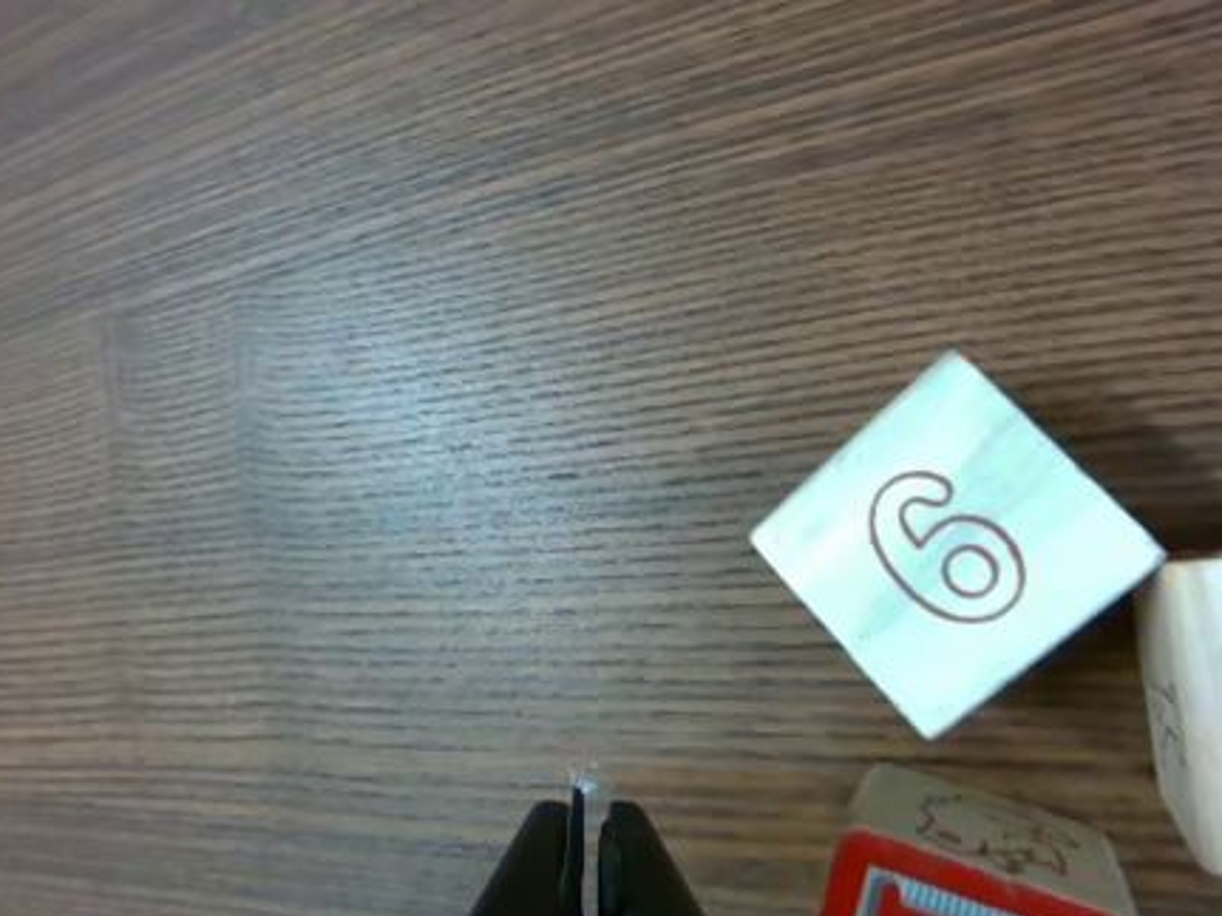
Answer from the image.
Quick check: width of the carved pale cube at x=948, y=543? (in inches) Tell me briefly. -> The carved pale cube at x=948, y=543 is approximately 1.2 in in width.
